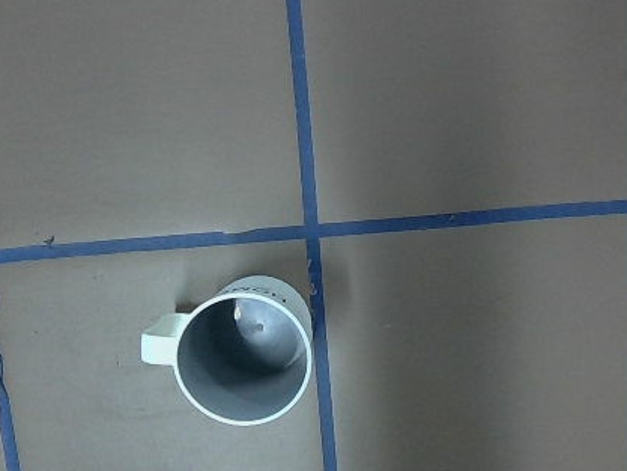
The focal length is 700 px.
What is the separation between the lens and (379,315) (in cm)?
50.7

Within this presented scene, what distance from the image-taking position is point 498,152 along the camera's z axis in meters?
0.494

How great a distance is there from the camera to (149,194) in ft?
1.655

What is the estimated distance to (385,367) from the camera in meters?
0.510

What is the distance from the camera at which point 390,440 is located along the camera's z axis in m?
0.515

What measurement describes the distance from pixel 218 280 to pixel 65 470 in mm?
189

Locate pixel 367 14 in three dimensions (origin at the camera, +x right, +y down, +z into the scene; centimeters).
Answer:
(3.7, -15.1, 48.9)

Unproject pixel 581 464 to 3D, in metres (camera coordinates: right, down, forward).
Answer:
(0.202, 0.173, 0.511)

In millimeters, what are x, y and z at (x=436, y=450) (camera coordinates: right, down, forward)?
(93, 162, 514)

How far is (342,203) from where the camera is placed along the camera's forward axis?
1.643 ft

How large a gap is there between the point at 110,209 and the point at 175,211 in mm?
46

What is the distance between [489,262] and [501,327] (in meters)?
0.049

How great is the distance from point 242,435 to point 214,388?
0.270 feet

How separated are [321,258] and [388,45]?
0.155 m

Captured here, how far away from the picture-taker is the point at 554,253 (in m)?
0.499

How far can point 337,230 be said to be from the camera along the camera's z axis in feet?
1.650

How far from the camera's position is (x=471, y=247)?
1.641ft

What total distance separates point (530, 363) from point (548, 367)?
0.046ft
